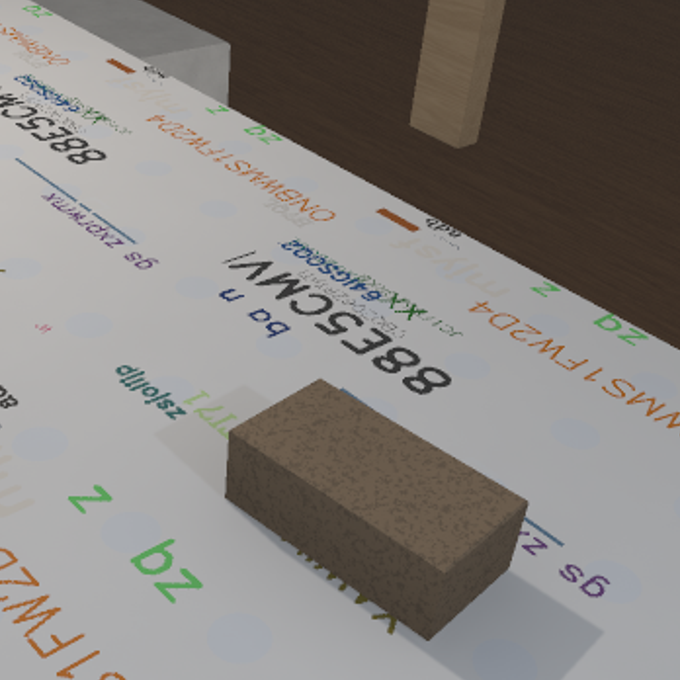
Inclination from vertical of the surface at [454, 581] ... 1°
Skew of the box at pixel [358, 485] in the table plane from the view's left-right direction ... 40°
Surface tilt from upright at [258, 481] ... 0°
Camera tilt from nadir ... 57°
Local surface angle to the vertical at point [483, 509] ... 90°
